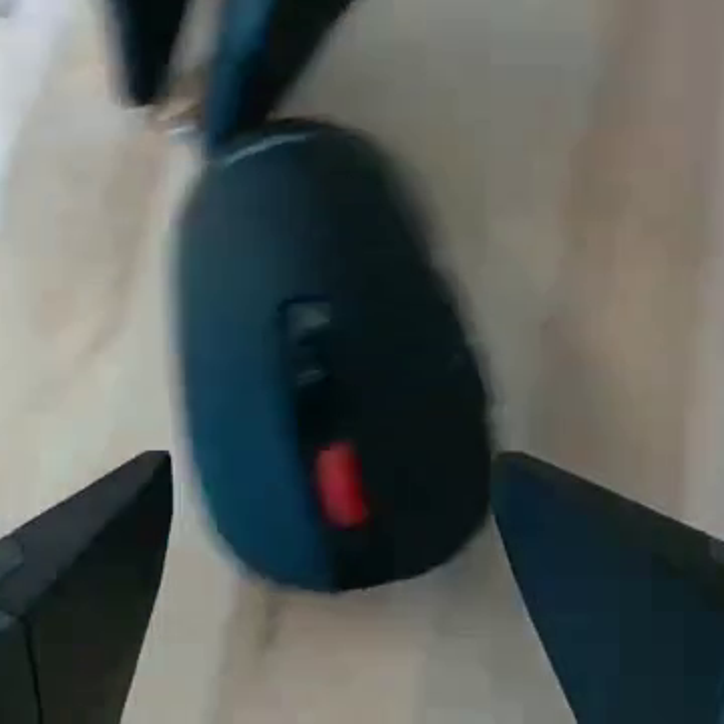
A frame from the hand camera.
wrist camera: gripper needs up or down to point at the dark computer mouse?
Up
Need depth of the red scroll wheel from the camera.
Roughly 12.1 centimeters
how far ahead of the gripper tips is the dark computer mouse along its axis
Roughly 1.5 centimeters
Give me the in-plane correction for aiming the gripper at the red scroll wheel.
0.3 centimeters to the right / 0.6 centimeters down
